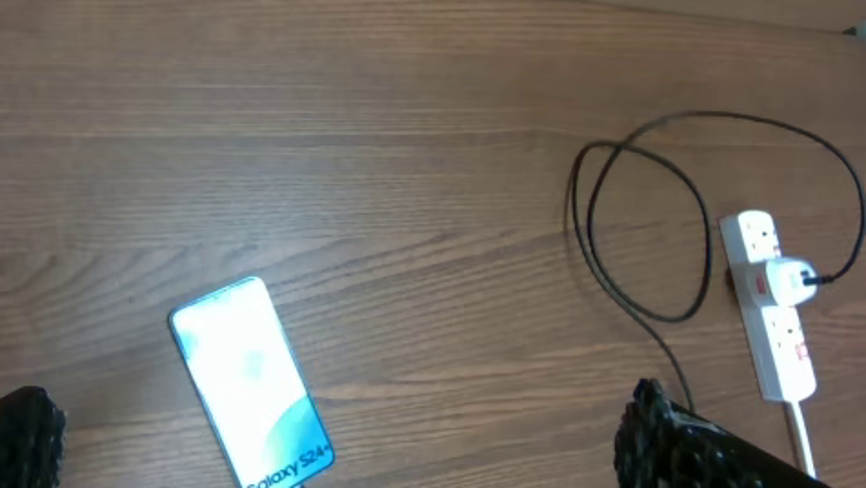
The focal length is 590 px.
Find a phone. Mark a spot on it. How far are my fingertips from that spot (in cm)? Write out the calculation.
Where the fingertips would meet: at (343, 421), depth ≈ 9.5 cm
Phone: at (228, 328), depth ≈ 45.0 cm
Forward = object depth - fingertip depth = 45.0 - 9.5 = 35.5 cm
Right of the fingertips ≈ -9.1 cm
Down from the fingertips ≈ 5.5 cm
Distance = sqrt(forward^2 + right^2 + down^2) = sqrt(35.5^2 + (-9.1)^2 + 5.5^2) = 37.1 cm
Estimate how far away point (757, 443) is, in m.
0.629
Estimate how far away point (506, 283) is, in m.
0.558
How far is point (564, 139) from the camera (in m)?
0.622
